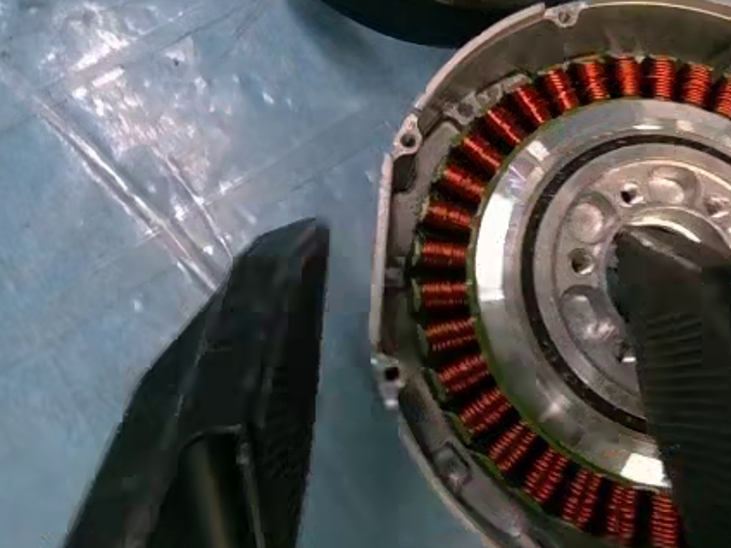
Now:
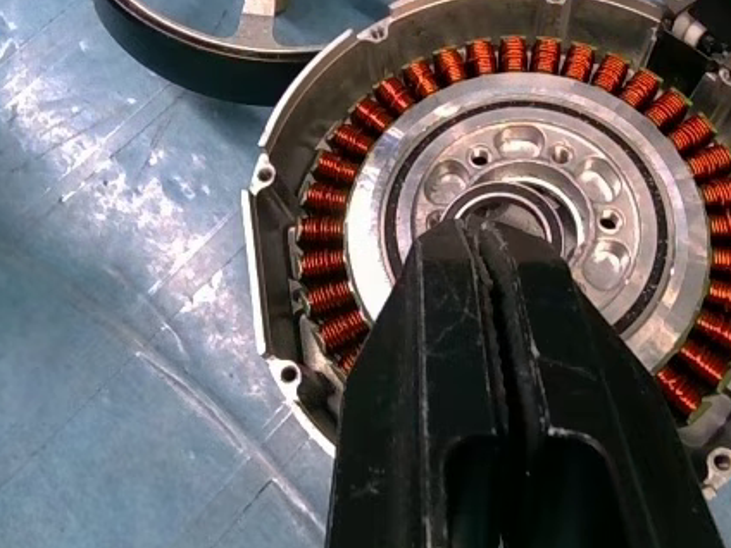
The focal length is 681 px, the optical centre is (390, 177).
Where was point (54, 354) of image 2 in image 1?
[87, 238]
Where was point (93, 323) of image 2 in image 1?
[137, 216]
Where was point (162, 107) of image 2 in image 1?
out of view
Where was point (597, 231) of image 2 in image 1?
out of view
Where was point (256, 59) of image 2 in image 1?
out of view
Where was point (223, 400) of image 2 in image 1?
hidden
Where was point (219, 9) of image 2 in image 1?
out of view
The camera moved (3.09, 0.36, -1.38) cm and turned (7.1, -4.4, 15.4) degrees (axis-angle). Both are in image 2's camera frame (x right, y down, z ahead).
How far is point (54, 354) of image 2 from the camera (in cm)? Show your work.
In image 1: (87, 238)
Lens distortion: small
Corrected for the turn = (87, 238) rotated by (-7.1, 4.4, -15.4) degrees = (178, 392)
Disparity in x = 178 − 54 = 124 px
Pixels from centre = 178 − 390 = -212 px
Depth = (focal length × move right − pixels from centre × move ahead) ÷ disparity = (681 × 3.09 − (-212) × (-1.38)) ÷ 124 = (2104.29 − 292.56) ÷ 124 = 1811.73 ÷ 124 = 14.6 cm
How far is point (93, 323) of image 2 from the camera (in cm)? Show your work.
In image 1: (137, 216)
Lens distortion: small
Corrected for the turn = (137, 216) rotated by (-7.1, 4.4, -15.4) degrees = (220, 358)
Disparity in x = 220 − 93 = 127 px
Pixels from centre = 220 − 390 = -170 px
Depth = (focal length × move right − pixels from centre × move ahead) ÷ disparity = (681 × 3.09 − (-170) × (-1.38)) ÷ 127 = (2104.29 − 234.6) ÷ 127 = 1869.69 ÷ 127 = 14.7 cm
